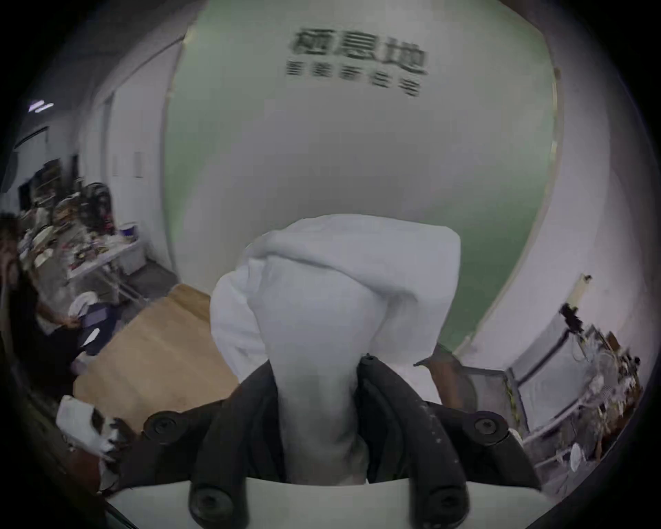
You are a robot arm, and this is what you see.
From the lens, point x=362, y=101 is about 31.7 centimeters away.
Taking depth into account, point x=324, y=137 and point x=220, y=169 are 29.3 centimeters apart.
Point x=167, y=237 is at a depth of 58.6 centimeters.
